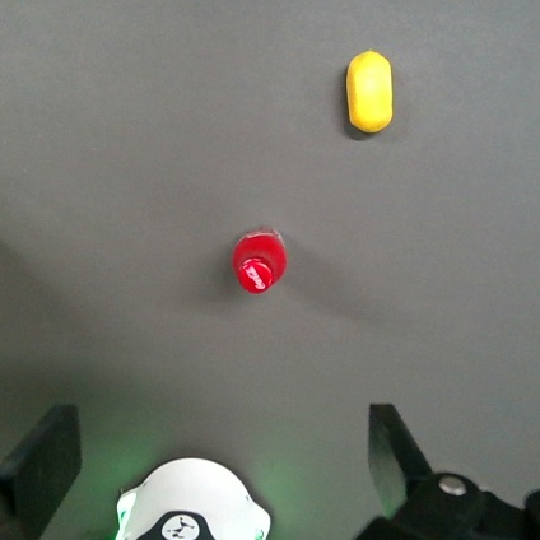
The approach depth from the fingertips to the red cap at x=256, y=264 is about 236 millimeters.
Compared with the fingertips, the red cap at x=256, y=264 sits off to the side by 14 millimeters to the right.
